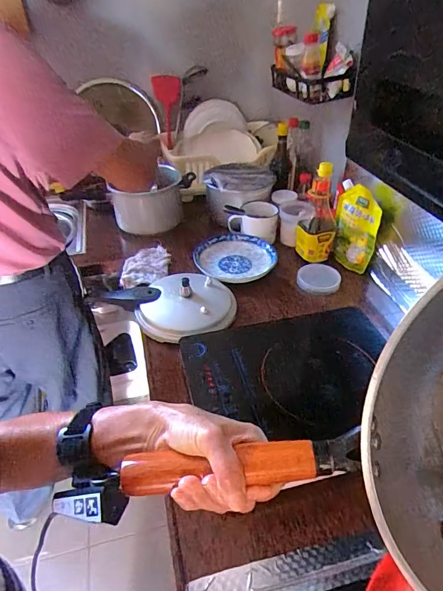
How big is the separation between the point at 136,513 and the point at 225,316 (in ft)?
2.676

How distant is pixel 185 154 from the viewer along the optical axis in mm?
1289

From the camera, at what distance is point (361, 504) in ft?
1.818

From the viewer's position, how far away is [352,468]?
0.315m

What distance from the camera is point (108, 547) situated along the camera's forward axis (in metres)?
1.197

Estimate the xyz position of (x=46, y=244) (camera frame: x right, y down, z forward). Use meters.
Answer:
(-0.333, -0.097, 0.753)

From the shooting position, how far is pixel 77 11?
3.874ft

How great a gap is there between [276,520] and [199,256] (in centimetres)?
63.7

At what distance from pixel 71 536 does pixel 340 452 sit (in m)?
1.223

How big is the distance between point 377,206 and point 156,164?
2.089ft

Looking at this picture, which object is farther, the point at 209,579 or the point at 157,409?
the point at 209,579

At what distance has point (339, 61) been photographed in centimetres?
92.5

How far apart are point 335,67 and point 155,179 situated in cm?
57.3

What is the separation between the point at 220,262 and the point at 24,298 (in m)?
0.462

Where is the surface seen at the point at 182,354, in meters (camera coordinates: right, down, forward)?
(-0.075, 0.113, 0.760)

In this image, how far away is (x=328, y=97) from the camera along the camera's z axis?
0.941 metres

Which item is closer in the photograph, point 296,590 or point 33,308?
point 296,590

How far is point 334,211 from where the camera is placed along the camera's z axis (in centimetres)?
107.3

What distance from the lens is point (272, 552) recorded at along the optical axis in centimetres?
51.9

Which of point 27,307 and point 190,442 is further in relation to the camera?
point 27,307

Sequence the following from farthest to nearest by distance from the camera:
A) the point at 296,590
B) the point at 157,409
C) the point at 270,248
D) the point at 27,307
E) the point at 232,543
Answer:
the point at 270,248
the point at 27,307
the point at 232,543
the point at 296,590
the point at 157,409

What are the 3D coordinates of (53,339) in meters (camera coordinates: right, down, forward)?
(-0.359, 0.095, 0.843)

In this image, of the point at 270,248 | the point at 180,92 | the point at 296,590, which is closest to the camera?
the point at 296,590
